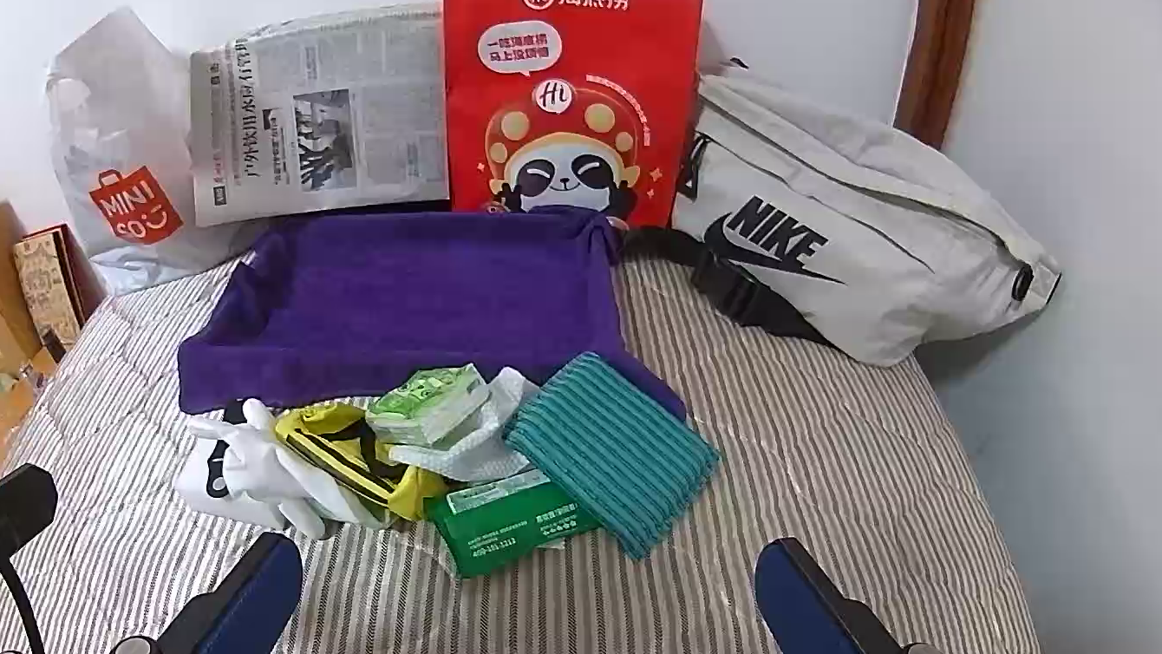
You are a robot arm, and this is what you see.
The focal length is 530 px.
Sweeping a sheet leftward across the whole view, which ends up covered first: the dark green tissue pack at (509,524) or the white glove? the dark green tissue pack
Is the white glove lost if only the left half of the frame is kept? no
